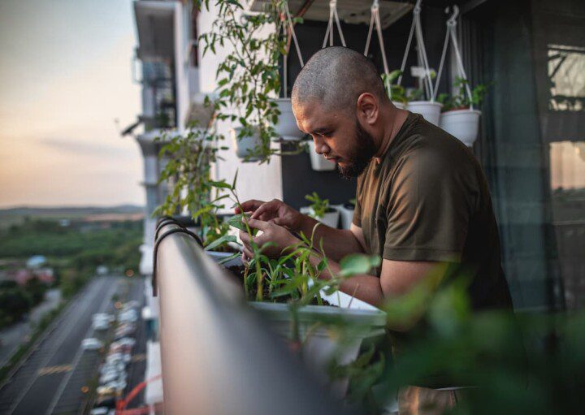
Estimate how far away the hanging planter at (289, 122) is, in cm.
191.3
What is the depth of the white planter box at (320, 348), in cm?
45.0
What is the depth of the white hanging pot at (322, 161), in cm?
219.1
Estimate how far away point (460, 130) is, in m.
2.012
